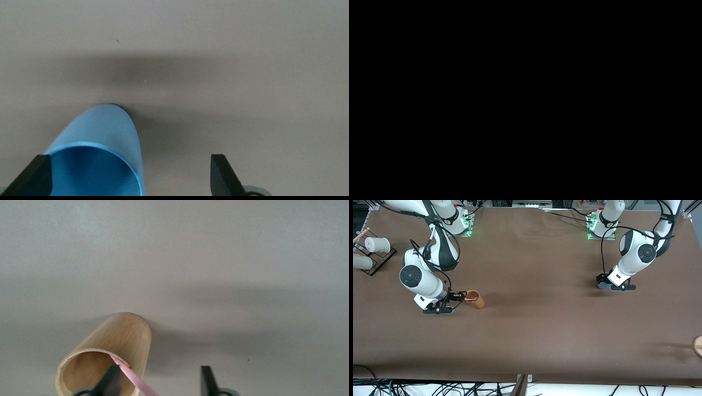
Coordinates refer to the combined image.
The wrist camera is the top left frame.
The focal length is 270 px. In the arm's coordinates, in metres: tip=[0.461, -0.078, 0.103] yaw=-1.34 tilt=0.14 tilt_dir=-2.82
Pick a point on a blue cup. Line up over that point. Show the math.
Blue cup: pixel (98, 167)
Going straight down, the gripper lands at: (131, 159)
Offset right in the picture ≈ -0.037 m
Offset up in the picture ≈ -0.058 m
Picture right, in the arm's axes = (cos(yaw), sin(yaw)) = (cos(-1.34), sin(-1.34)) = (0.229, -0.973)
Picture up, in the arm's axes = (-sin(yaw), cos(yaw)) = (0.973, 0.229)
Move = offset right * picture right + offset up * picture up = -0.037 * (0.229, -0.973) + (-0.058) * (0.973, 0.229) = (-0.065, 0.023) m
Target = tip + move = (0.461, -0.078) + (-0.065, 0.023) = (0.396, -0.055) m
Length of the move = sqrt((-0.065)^2 + 0.023^2) = 0.069 m
Already lined up (within 0.02 m)? 0.069 >= 0.02, so no
